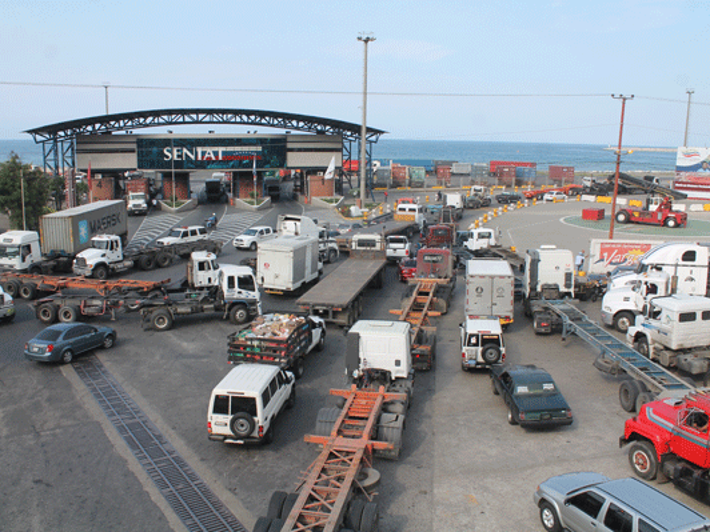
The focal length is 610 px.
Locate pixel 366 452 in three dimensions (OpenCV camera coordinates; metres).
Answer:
(0.23, 3.82, 12.57)

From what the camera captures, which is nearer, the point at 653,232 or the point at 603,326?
the point at 603,326

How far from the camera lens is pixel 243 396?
45.4 feet

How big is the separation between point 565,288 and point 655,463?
1466 cm

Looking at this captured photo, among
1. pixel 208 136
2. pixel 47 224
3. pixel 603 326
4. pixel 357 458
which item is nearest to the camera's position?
pixel 357 458

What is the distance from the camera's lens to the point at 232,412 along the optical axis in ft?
45.4

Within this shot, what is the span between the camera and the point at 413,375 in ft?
56.7

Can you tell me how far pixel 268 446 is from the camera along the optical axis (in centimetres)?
1441

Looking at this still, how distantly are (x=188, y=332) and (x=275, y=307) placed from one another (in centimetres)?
457

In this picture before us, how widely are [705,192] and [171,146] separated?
6601 cm

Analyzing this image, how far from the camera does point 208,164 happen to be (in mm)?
67236

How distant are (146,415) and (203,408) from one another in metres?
1.47

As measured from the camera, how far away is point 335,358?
20761mm

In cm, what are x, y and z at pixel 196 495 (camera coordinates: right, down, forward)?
(-316, 459, 1224)

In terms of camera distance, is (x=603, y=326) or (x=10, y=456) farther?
(x=603, y=326)

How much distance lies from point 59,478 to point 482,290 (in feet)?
50.5

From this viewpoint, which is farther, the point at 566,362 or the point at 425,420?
the point at 566,362

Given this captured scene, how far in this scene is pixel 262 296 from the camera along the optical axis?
2929 cm

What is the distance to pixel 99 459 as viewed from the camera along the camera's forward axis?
1371cm

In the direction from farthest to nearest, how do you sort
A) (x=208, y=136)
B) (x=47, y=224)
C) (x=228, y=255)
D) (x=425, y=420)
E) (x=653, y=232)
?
1. (x=208, y=136)
2. (x=653, y=232)
3. (x=228, y=255)
4. (x=47, y=224)
5. (x=425, y=420)

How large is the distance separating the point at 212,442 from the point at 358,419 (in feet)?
11.6

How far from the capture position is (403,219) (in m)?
48.3

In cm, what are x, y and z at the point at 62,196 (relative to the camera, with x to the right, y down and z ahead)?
(-2865, -679, 5978)
